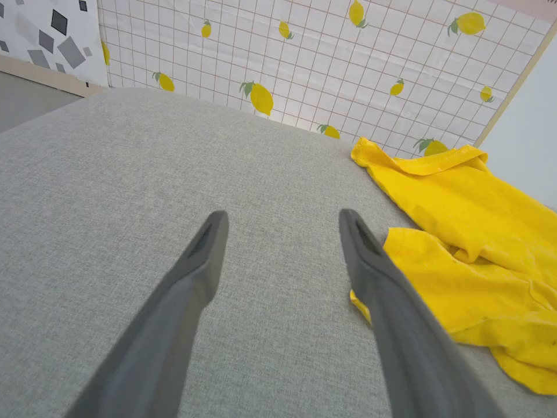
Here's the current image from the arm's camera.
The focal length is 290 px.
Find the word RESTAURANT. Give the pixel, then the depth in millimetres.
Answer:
I can't find the word RESTAURANT in this picture.
Which sits closer to the camera, the spot at pixel (x=63, y=274) or the spot at pixel (x=531, y=177), in this frame?
Answer:
the spot at pixel (x=63, y=274)
